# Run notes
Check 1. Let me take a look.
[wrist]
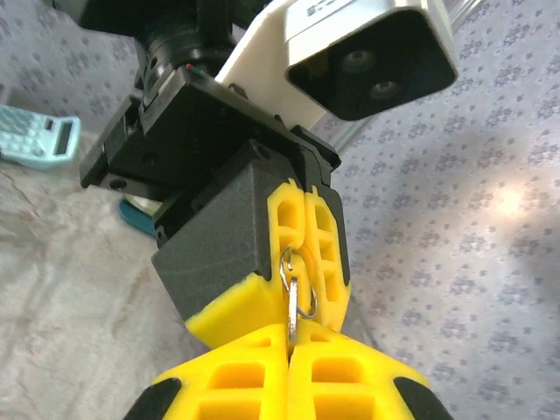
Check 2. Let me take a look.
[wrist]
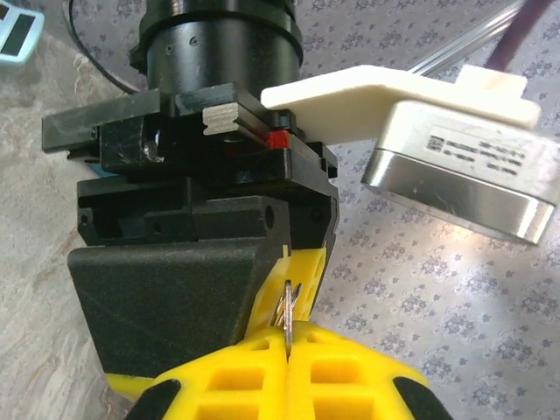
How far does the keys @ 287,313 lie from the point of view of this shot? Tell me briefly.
Depth: 8.5 centimeters.

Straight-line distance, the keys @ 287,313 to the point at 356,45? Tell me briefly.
roughly 76.5 centimeters

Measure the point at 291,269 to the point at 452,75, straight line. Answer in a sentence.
The distance is about 81.5 centimeters.

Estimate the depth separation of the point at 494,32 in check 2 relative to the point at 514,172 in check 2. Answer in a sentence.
Depth difference is 65.4 centimeters.

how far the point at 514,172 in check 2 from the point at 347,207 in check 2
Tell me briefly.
Somewhere around 76.5 centimeters.

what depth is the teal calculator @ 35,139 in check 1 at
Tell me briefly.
Around 53.7 centimeters.

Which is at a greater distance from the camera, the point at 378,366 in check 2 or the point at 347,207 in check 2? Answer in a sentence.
It would be the point at 347,207 in check 2.

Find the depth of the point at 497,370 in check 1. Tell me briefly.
About 60.3 centimeters.

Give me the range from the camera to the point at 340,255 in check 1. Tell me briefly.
Roughly 13.0 centimeters.

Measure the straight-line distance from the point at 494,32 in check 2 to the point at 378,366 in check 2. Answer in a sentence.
The distance is about 90.2 centimeters.

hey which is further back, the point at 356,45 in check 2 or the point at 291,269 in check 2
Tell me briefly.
The point at 356,45 in check 2, I'd say.

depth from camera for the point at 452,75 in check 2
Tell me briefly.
Estimated at 77.4 centimeters.

